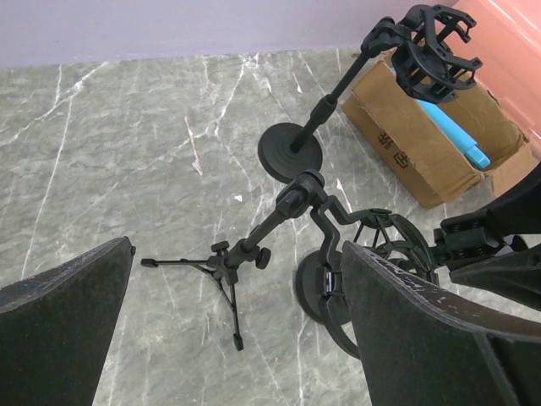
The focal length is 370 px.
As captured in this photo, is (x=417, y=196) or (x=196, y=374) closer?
(x=196, y=374)

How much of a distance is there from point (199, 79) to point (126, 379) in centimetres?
46.0

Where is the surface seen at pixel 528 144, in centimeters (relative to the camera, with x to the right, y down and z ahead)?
(41.0, -9.3, 59.9)

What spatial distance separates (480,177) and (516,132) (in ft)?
0.464

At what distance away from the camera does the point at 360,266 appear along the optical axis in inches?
4.89

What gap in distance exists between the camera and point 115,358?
0.420 m

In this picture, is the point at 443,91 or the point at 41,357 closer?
the point at 41,357

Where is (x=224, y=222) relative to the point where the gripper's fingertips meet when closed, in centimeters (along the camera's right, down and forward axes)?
(-5.3, 1.0, 37.9)

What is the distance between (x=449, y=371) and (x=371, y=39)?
374mm

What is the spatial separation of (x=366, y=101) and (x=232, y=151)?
0.231 metres

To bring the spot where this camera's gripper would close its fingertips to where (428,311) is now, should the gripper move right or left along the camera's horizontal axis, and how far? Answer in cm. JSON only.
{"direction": "right", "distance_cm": 4.9}

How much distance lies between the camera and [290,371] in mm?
482

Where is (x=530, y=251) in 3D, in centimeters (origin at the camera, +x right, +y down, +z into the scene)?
(18.4, 3.4, 26.6)

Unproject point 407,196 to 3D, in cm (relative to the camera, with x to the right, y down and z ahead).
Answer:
(24.0, -1.1, 65.8)

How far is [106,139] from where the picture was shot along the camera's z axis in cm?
51.5

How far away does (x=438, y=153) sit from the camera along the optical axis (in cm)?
55.8

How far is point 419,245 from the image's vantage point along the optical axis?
0.252 meters

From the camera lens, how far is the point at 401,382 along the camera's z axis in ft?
0.301

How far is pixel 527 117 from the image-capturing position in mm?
641

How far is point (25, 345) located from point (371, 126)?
0.641 metres

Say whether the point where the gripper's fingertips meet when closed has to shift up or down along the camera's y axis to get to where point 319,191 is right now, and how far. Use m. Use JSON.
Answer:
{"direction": "up", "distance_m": 0.025}

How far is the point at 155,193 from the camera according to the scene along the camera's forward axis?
510 millimetres

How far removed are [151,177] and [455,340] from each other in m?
0.497

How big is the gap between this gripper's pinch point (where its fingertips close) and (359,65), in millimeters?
338

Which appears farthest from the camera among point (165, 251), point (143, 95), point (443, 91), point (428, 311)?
point (143, 95)

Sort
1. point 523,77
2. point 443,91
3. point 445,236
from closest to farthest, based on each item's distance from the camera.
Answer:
point 445,236, point 443,91, point 523,77

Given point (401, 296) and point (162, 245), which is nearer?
point (401, 296)
